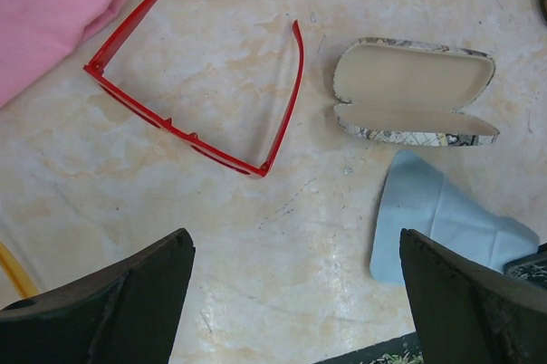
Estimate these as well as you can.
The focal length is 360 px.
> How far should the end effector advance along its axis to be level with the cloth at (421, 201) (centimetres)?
11.5 cm
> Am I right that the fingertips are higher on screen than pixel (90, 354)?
yes
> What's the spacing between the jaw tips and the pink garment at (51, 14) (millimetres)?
245 mm
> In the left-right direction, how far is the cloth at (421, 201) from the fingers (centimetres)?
right by 11.0 cm
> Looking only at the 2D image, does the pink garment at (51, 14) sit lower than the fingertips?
no
